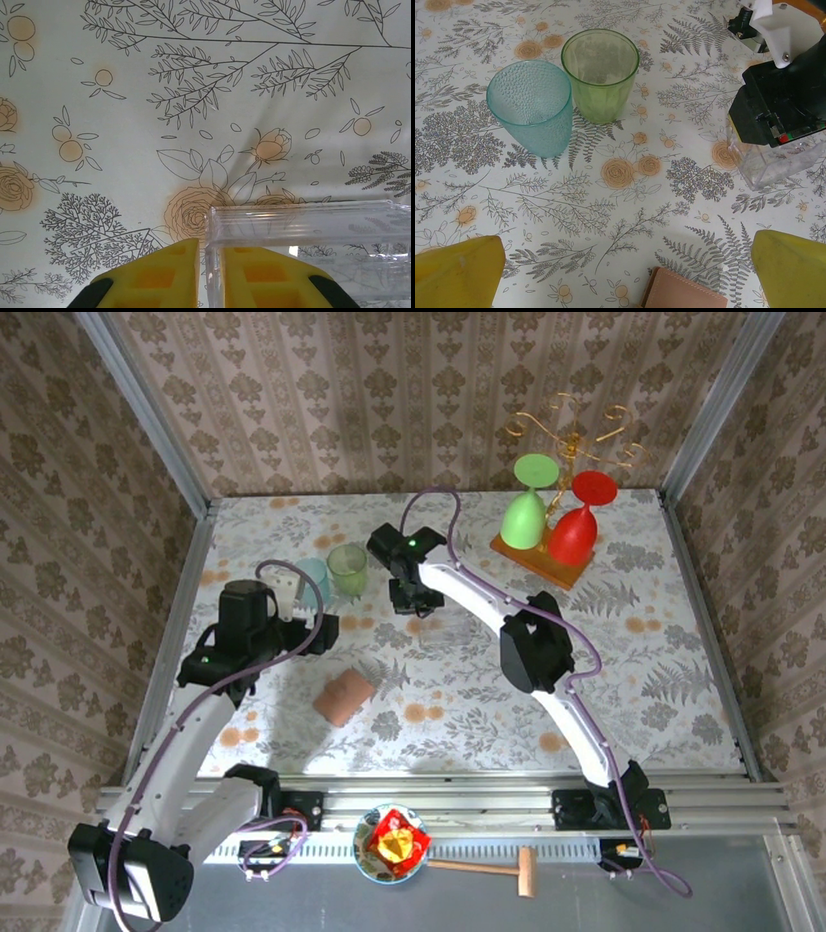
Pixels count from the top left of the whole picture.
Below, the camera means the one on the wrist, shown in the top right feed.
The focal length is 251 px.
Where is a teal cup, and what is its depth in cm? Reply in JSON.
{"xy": [534, 106], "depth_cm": 29.7}
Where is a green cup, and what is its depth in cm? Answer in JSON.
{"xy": [600, 74], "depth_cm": 32.2}
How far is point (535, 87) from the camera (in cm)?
27.5
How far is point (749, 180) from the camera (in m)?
0.318
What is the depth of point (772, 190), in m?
0.316
